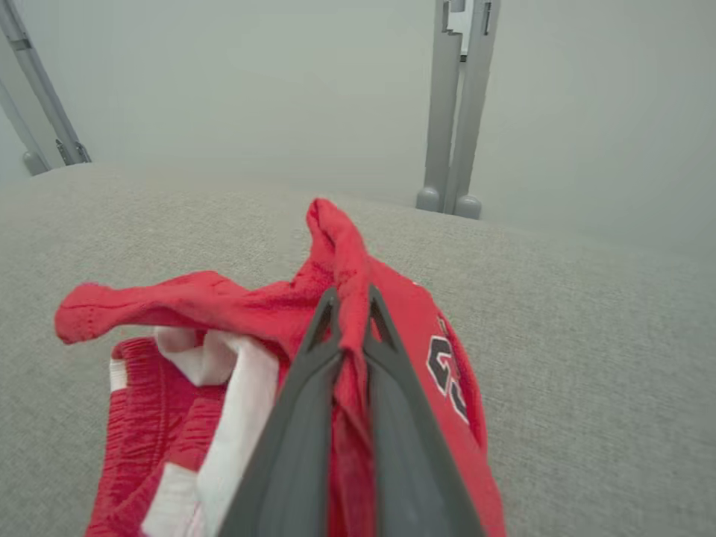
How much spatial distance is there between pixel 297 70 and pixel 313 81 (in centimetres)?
3.3

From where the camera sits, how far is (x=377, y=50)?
538 millimetres

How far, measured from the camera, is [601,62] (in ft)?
1.434

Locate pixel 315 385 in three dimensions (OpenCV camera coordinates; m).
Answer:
(-0.009, 0.023, 0.073)

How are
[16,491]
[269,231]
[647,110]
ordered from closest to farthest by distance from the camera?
[16,491] < [269,231] < [647,110]

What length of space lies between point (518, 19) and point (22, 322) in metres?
0.583

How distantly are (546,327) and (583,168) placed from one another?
0.394m

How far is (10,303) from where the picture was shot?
0.251 m

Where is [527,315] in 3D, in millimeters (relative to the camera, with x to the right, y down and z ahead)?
(102, 29, 228)

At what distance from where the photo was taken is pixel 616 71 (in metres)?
0.437

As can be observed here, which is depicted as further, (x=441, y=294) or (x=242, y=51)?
(x=242, y=51)

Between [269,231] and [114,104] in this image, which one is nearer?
[269,231]

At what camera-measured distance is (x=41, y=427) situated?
0.580ft

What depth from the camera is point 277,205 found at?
0.351 meters

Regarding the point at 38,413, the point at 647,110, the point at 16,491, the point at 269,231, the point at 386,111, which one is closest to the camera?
the point at 16,491

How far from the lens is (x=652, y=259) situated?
279 millimetres

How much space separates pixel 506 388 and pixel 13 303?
13.22 inches

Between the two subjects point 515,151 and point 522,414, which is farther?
point 515,151

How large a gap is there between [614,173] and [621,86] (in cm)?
11.2

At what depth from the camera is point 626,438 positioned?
0.553ft

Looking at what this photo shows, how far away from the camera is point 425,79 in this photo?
1.762 feet

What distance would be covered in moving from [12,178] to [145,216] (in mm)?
885

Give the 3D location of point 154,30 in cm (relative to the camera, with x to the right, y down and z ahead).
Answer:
(-38.9, -45.6, 66.4)
